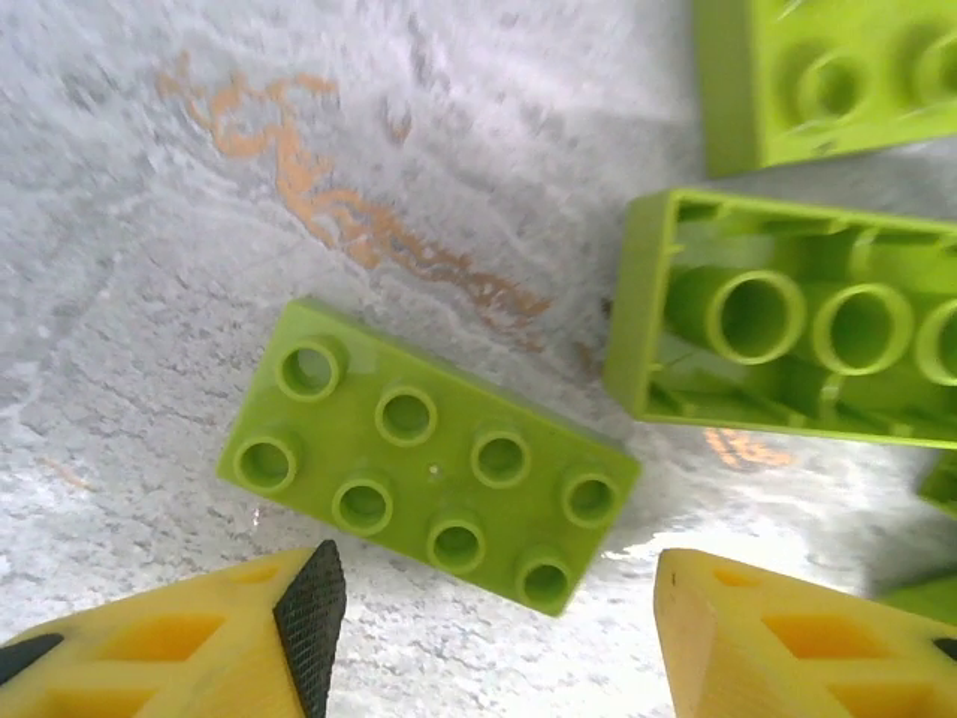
[request] Using top-left origin pixel coordinates, which of the green brick at pixel (812, 78) or the lime green lego at pixel (361, 433) has the maximum vertical coordinate?
[reply] the lime green lego
[request] Which way should the green brick at pixel (812, 78) be pushed to move it toward the nearest side edge of the photo, left or right?
[reply] right
